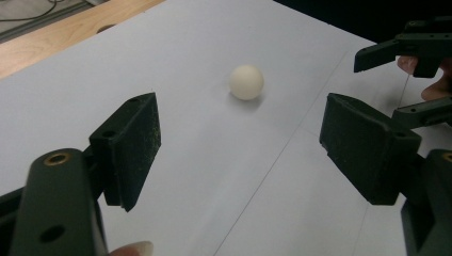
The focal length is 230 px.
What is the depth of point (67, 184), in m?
0.060
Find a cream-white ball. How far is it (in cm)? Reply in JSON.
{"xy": [246, 77], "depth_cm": 24.9}
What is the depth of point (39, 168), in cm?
6.5
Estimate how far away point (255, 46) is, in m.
0.348
